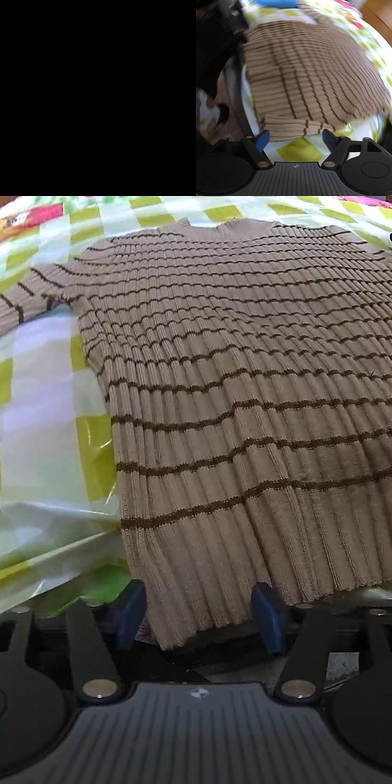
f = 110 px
distance camera the sweater seen at <311, 72>
Answer in cm.
23.9
how far away is the sweater seen at <311, 72> from point <255, 132>
Answer in cm.
16.7
What's the depth to point <335, 14> (cm)?
53.9
Guess how far point <350, 132> is from the lens. Answer in cm.
21.3
Which would the camera see as farther away: point <277, 110> or point <370, 104>?
point <370, 104>
How far does the camera sit from point <255, 132> (cm)?
17.5
Report the depth value at point <340, 40>. Answer in cm.
37.7
Depth estimate for point <299, 110>, please. Answer in cm.
20.5
